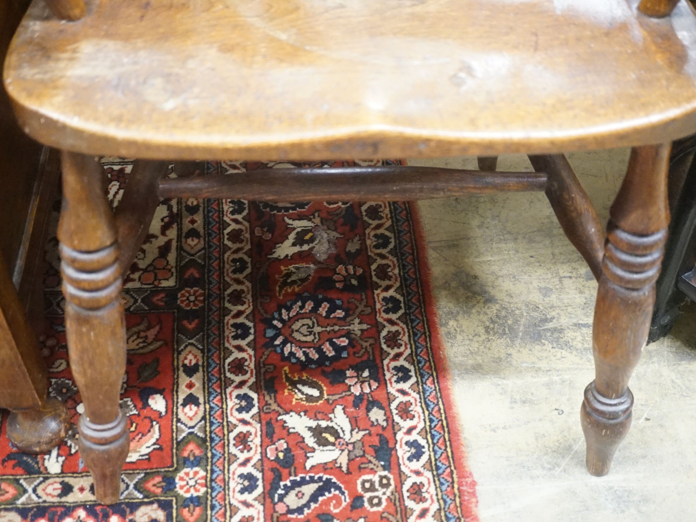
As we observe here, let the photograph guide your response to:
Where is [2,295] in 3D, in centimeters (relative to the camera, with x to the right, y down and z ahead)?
(-39, 4, 91)

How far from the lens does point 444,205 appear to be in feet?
4.68

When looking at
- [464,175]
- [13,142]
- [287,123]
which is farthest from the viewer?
[13,142]

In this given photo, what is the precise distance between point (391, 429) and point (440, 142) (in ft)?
1.75

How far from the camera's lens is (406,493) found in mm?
1011

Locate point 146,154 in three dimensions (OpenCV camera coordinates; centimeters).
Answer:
(-17, -9, 66)

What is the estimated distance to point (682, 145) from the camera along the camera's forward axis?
1211 millimetres

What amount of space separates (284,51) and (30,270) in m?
0.58

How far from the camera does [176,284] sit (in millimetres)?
1281

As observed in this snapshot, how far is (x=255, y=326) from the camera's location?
1216 mm

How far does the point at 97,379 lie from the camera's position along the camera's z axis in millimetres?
868

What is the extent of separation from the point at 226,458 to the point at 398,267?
433mm

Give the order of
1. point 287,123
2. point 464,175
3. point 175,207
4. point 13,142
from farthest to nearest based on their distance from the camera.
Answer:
point 175,207
point 13,142
point 464,175
point 287,123

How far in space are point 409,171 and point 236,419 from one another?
42 centimetres

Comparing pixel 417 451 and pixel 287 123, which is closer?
pixel 287 123

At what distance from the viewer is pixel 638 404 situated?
1133mm

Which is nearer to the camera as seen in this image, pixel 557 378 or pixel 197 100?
pixel 197 100

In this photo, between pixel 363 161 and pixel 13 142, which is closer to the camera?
pixel 13 142

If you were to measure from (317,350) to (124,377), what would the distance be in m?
0.28

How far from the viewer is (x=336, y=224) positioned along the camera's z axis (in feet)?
4.54

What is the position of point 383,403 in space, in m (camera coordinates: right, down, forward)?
(0.05, 0.20, 1.11)

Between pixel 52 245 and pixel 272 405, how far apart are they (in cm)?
51

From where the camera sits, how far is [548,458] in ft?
3.47
